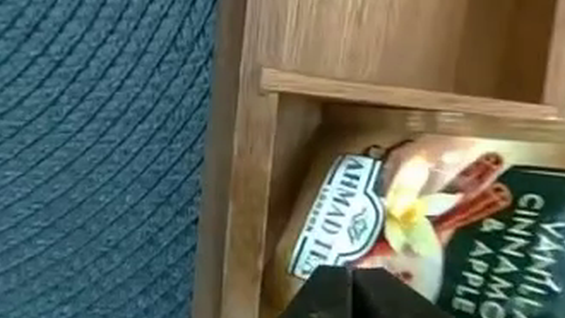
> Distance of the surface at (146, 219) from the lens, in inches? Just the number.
6.2
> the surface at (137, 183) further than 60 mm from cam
Yes
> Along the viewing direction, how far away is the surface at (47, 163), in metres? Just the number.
0.151
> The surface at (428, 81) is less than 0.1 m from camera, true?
No
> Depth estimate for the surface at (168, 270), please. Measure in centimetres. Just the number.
16.2
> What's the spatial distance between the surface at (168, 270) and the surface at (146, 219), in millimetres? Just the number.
17
